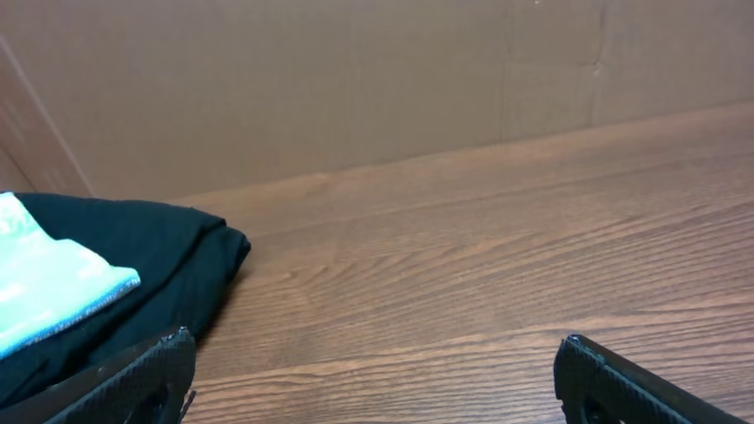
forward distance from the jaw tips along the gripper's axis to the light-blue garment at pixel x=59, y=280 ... 17 centimetres
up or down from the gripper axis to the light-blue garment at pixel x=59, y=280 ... Down
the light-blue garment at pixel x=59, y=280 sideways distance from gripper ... 24 centimetres left
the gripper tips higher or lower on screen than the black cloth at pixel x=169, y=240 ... Lower
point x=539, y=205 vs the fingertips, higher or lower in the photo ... Higher
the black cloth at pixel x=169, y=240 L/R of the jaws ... Left
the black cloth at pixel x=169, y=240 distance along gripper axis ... 23 centimetres
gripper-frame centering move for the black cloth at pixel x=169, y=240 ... 19 centimetres left, 10 centimetres down
